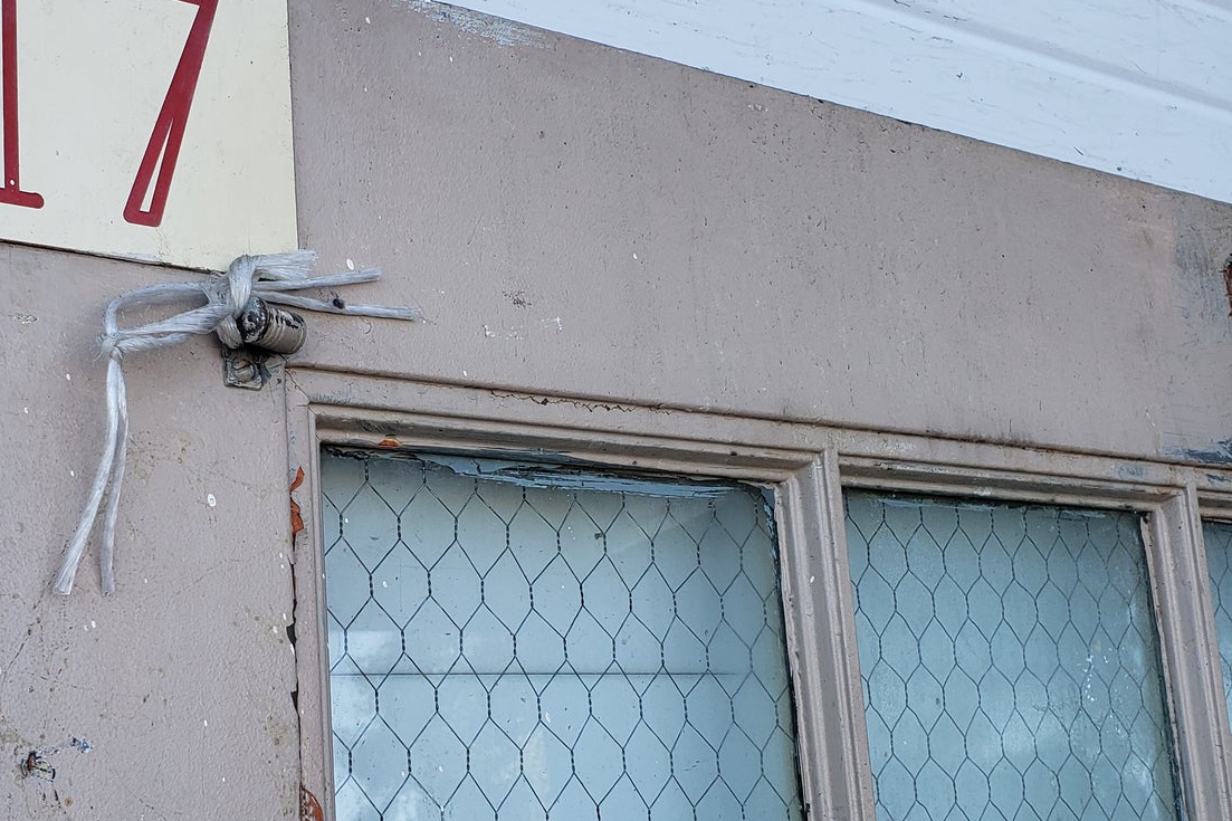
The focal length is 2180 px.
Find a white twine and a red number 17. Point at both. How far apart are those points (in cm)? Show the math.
White twine: pixel (169, 333), depth ≈ 59.4 cm
Red number 17: pixel (6, 64), depth ≈ 59.7 cm
Offset in the image plane ≈ 8.7 cm
Depth offset = 59.7 - 59.4 = 0.3 cm
Straight-line distance = √(offset in the image plane² + depth offset²) = √(8.7² + 0.3²) = 8.7 cm
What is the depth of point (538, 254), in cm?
68.2
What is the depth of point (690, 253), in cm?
71.3
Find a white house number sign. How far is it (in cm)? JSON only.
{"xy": [70, 78], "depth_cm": 60.6}
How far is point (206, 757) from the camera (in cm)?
58.7
